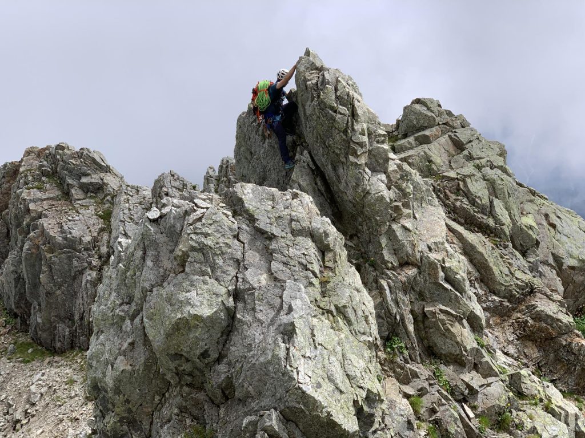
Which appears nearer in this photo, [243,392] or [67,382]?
[243,392]

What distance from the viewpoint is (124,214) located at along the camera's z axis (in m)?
39.4

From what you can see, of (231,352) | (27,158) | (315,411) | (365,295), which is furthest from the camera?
(27,158)

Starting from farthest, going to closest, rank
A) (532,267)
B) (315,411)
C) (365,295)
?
1. (532,267)
2. (365,295)
3. (315,411)

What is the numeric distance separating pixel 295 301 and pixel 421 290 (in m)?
9.85

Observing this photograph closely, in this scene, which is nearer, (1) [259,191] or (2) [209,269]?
(2) [209,269]

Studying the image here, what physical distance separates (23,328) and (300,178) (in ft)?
134

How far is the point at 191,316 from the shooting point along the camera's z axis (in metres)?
13.8

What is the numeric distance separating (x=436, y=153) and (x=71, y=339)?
42.4 metres

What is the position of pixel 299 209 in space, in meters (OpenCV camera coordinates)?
(0.36, -0.47, 17.50)

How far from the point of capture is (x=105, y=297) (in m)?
17.9

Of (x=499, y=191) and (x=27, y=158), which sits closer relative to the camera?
(x=499, y=191)

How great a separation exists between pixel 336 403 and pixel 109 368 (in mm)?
10309

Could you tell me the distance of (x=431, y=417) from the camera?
16.5 m

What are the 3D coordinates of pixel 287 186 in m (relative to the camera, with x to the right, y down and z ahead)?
(-0.41, -2.47, 26.23)

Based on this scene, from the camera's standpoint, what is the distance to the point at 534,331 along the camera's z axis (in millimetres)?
23547

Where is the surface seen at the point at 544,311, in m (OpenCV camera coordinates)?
(17.18, 6.29, 23.81)

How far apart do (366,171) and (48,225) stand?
3747 cm

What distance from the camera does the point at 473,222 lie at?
93.7ft

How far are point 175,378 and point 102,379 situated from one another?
398cm

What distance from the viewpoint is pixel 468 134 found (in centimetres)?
3659

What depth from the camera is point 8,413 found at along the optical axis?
30.7m

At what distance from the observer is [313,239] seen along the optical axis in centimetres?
1706
